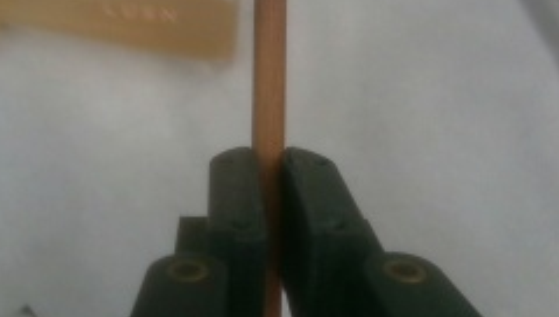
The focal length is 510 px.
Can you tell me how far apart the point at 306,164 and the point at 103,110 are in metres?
0.079

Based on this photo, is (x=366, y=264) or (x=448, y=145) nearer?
(x=366, y=264)

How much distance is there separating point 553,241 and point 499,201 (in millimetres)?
20

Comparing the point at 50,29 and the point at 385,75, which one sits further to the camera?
the point at 385,75

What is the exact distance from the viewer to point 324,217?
7.4cm

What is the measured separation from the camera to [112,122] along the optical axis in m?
0.144

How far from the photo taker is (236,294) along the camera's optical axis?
0.237ft

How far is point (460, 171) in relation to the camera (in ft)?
0.519

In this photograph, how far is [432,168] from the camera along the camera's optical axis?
0.157 metres

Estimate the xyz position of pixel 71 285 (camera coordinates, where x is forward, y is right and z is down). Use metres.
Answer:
(0.142, -0.061, 0.037)

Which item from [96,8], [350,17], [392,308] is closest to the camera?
[392,308]

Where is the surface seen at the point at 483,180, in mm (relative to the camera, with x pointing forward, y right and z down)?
(159, 60, 7)

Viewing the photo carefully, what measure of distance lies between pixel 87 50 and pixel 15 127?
0.101 ft

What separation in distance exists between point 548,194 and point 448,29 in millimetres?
58

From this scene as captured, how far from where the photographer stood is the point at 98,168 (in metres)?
0.144

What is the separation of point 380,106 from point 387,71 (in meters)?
0.011

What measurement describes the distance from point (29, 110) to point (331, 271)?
0.109 metres

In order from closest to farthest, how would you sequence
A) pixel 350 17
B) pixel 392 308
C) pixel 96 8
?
pixel 392 308 → pixel 96 8 → pixel 350 17

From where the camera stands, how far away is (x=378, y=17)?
155mm

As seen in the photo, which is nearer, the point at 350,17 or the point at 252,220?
the point at 252,220

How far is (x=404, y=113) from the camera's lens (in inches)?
6.15

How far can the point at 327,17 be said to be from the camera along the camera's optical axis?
0.503 ft

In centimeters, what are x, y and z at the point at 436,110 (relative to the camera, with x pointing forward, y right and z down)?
(15.8, 4.6, -1.4)
